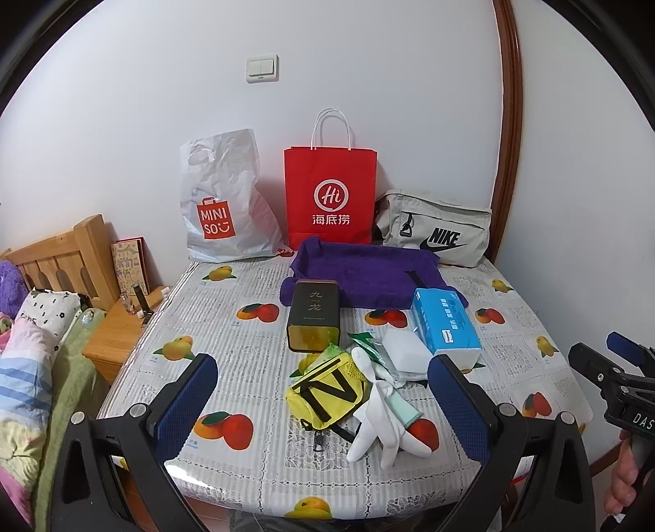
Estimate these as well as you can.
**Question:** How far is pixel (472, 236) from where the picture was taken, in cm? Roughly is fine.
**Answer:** 61 centimeters

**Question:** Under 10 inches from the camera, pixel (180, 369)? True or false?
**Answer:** false

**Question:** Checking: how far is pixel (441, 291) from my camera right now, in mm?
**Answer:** 442 millimeters

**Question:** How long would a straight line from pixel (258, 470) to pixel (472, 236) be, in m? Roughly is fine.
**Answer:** 0.72 meters

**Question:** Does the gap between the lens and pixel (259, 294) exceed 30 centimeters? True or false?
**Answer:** true

